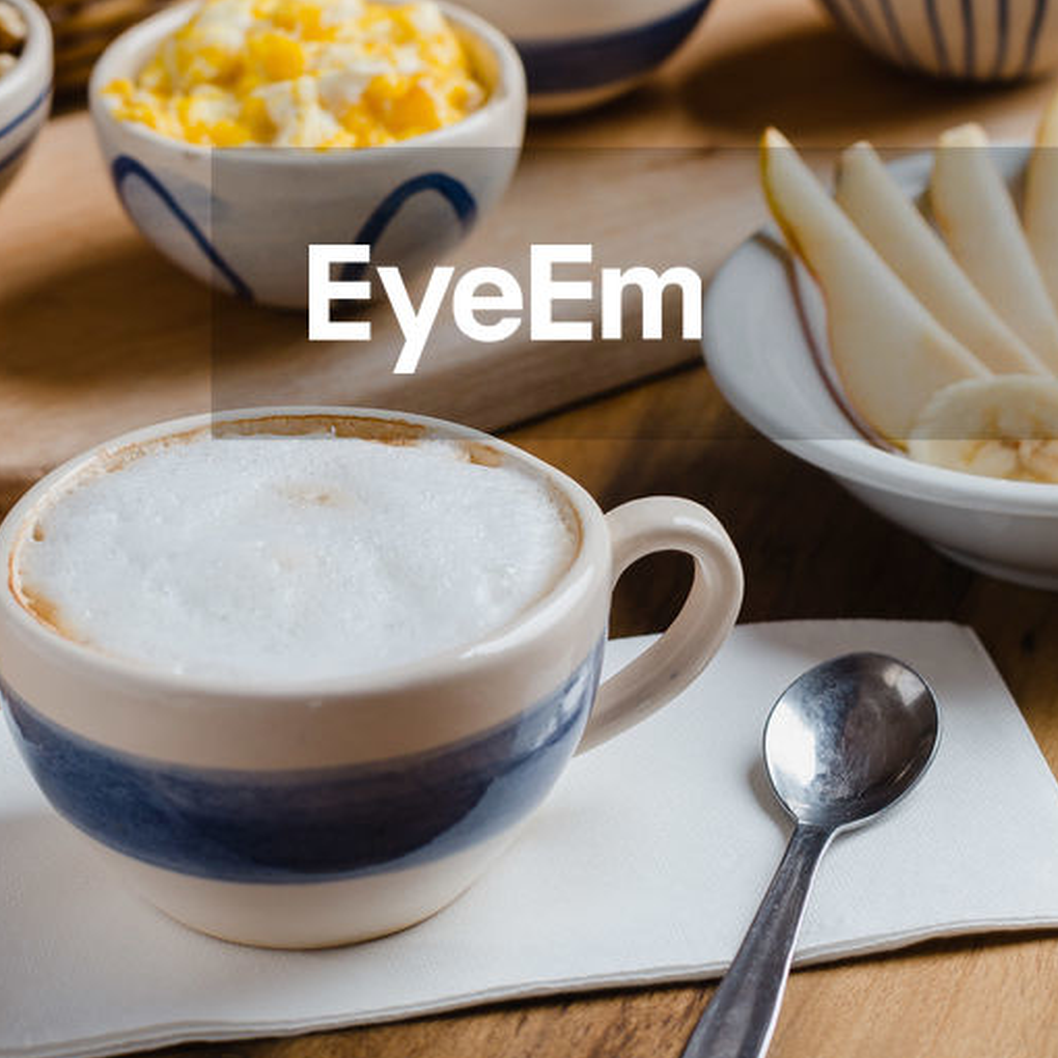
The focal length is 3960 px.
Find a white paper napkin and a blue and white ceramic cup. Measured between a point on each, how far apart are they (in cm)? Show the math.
White paper napkin: pixel (521, 920), depth ≈ 65.4 cm
Blue and white ceramic cup: pixel (351, 739), depth ≈ 61.3 cm
Gap in the image plane ≈ 4.4 cm
Depth gap = 65.4 - 61.3 = 4.1 cm
Straight-line distance = √(gap in the image plane² + depth gap²) = √(4.4² + 4.1²) = 6.0 cm
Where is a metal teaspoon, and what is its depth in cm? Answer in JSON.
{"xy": [822, 791], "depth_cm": 67.5}
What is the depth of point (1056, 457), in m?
0.696
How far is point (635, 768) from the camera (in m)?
0.685
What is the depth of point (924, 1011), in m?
0.644
